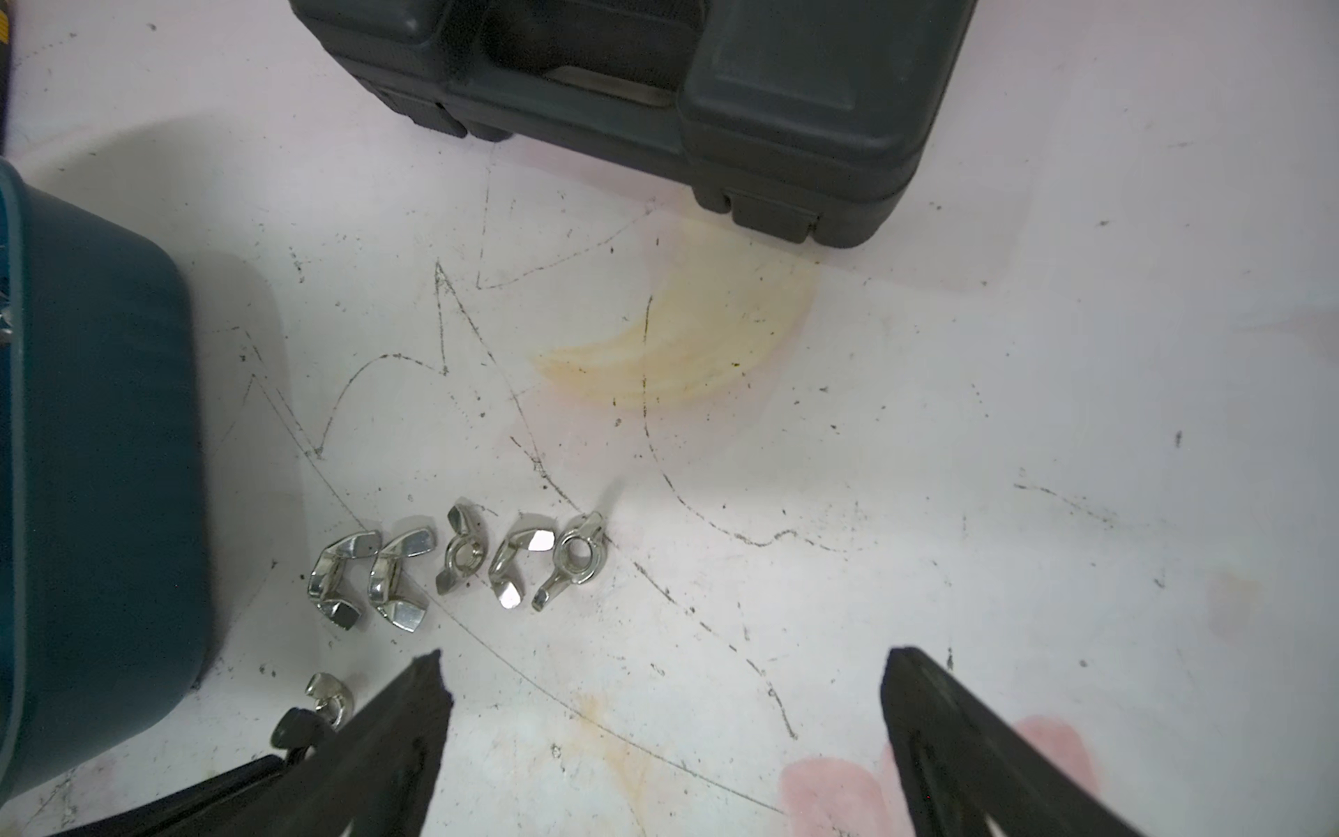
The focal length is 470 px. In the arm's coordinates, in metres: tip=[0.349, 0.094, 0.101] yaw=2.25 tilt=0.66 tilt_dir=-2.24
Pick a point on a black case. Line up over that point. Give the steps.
Black case: at (788, 97)
Spot straight below the gripper: (703, 593)
Error right in the image ≈ 0.030 m
Error up in the image ≈ 0.134 m
Image right, in the arm's axes = (cos(yaw), sin(yaw)) = (cos(2.25), sin(2.25)) = (-0.628, 0.778)
Image up, in the arm's axes = (-sin(yaw), cos(yaw)) = (-0.778, -0.628)
Move = error right × image right + error up × image up = 0.030 × (-0.628, 0.778) + 0.134 × (-0.778, -0.628) = (-0.123, -0.061) m
New position = tip + move = (0.349, 0.094) + (-0.123, -0.061) = (0.226, 0.033) m
Length of the move = √((-0.123)² + (-0.061)²) = 0.137 m
Lined up already (within 0.02 m)? 0.137 ≥ 0.02, so no
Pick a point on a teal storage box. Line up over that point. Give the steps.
Teal storage box: at (109, 396)
Spot straight below the gripper: (703, 593)
Error right in the image ≈ -0.237 m
Error up in the image ≈ 0.069 m
Image right, in the arm's axes = (cos(yaw), sin(yaw)) = (cos(2.25), sin(2.25)) = (-0.628, 0.778)
Image up, in the arm's axes = (-sin(yaw), cos(yaw)) = (-0.778, -0.628)
Move = error right × image right + error up × image up = -0.237 × (-0.628, 0.778) + 0.069 × (-0.778, -0.628) = (0.095, -0.228) m
New position = tip + move = (0.349, 0.094) + (0.095, -0.228) = (0.444, -0.134) m
Length of the move = √(0.095² + (-0.228)²) = 0.247 m
Lined up already (within 0.02 m)? 0.247 ≥ 0.02, so no
